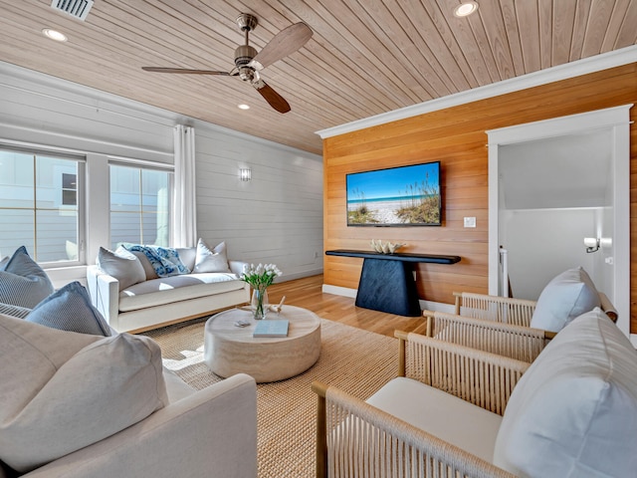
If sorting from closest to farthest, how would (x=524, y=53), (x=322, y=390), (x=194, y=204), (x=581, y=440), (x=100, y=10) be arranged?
(x=581, y=440) < (x=322, y=390) < (x=100, y=10) < (x=524, y=53) < (x=194, y=204)

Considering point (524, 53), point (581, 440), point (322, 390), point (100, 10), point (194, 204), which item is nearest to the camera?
point (581, 440)

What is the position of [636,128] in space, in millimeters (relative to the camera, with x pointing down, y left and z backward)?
(-977, -2825, -2697)

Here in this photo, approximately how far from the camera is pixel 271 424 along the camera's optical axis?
1731 millimetres

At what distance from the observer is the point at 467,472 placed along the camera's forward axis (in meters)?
0.73

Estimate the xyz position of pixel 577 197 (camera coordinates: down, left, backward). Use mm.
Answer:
(-532, -3341, -3912)

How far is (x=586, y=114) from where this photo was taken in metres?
2.86

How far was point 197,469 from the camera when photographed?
86 cm

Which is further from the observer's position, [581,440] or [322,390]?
[322,390]

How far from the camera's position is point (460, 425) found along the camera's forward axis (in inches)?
42.8

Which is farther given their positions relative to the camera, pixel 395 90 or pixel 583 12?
pixel 395 90

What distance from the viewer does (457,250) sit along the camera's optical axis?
3672 millimetres

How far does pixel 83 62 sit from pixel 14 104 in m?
0.92

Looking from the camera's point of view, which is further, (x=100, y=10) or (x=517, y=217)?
(x=517, y=217)

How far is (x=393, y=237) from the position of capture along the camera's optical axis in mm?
4230

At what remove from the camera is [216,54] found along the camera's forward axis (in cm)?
270

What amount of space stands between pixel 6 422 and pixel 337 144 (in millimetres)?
4667

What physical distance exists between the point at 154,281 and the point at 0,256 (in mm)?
1492

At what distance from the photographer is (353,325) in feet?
11.1

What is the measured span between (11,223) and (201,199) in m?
2.08

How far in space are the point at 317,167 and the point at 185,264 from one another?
3.76m

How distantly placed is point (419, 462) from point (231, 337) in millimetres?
1619

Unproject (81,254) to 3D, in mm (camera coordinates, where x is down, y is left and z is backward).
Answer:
(182, 2807, -3590)
